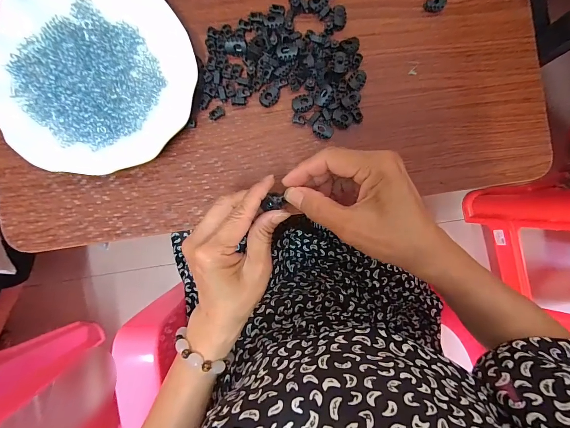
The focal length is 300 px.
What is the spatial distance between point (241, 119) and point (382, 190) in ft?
0.60

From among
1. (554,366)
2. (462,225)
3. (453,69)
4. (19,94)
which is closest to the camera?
(554,366)

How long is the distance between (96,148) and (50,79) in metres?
0.07

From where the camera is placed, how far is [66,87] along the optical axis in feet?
0.97

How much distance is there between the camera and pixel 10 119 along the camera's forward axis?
28.9cm

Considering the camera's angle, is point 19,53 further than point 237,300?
Yes

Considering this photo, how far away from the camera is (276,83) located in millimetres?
317

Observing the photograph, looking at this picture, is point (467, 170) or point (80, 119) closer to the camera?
point (80, 119)

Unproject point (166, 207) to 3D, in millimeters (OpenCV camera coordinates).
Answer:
(-119, -7, 317)

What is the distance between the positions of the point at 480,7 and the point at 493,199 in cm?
58.9

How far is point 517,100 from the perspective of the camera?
1.071ft

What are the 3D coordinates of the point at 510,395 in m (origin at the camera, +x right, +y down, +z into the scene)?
(0.167, 0.134, 0.213)

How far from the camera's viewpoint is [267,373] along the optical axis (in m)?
0.24

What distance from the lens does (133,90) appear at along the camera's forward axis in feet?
1.00

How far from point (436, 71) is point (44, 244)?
444 mm

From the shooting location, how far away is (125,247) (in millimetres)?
835

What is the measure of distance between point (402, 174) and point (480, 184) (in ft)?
0.59

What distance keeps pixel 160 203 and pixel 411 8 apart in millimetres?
340

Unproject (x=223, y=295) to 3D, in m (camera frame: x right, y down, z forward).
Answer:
(-0.050, 0.066, 0.250)

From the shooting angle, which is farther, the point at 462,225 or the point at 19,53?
the point at 462,225

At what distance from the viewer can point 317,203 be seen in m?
0.23

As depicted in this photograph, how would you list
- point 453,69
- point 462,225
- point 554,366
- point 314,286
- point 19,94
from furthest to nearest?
1. point 462,225
2. point 314,286
3. point 453,69
4. point 19,94
5. point 554,366

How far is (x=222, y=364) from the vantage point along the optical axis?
0.27m
